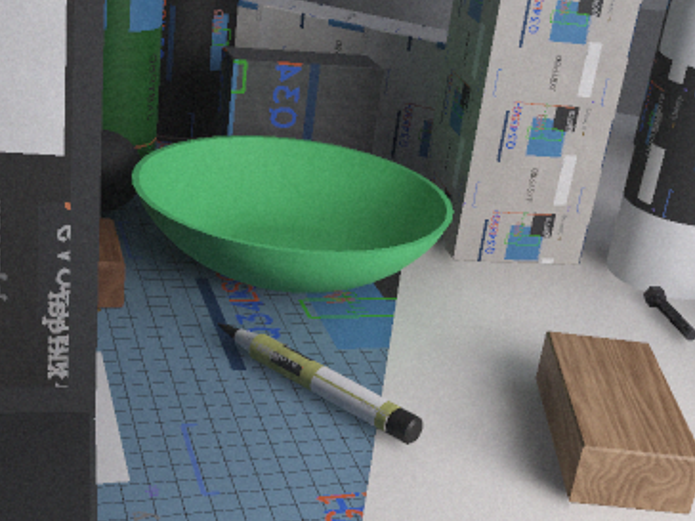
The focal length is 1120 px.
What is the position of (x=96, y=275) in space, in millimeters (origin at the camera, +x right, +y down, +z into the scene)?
(-82, 5, 372)

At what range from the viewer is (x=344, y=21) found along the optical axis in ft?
2.12

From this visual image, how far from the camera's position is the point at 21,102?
35.8cm

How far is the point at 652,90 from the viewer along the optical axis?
0.55m

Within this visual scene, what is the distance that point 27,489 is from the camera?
0.34 meters

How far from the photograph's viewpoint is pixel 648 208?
21.67 inches

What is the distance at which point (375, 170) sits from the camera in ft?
1.90

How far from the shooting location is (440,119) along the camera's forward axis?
59.4cm

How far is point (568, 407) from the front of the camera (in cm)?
40.0

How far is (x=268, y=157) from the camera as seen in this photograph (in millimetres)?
586
